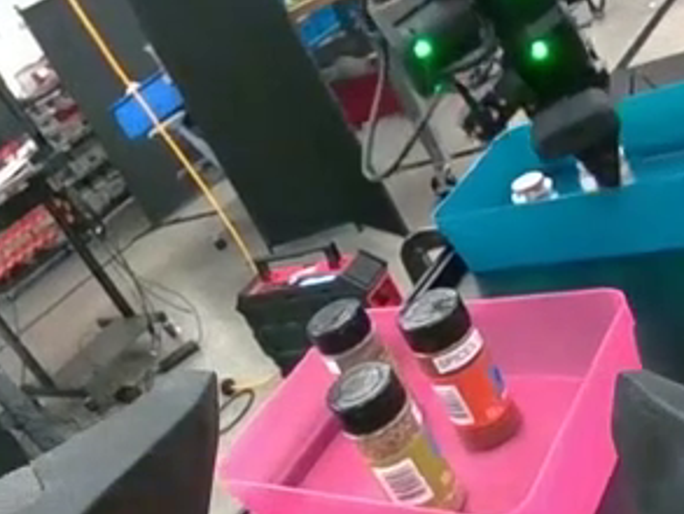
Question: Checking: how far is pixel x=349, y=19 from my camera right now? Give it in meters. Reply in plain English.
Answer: The distance from the camera to pixel x=349, y=19 comes out to 3.76 meters.

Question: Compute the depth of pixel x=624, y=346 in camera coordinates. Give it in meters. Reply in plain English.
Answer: The estimated depth of pixel x=624, y=346 from the camera is 0.45 meters.

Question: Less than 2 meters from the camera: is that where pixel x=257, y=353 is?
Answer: No.

